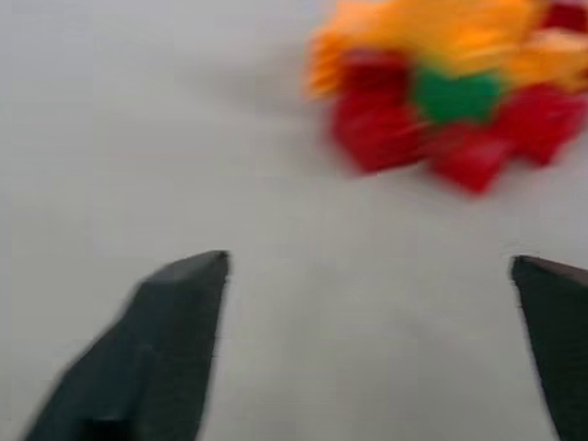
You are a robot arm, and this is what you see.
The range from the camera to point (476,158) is 19 cm.
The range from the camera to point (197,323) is 8 cm.
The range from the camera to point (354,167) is 20 cm.
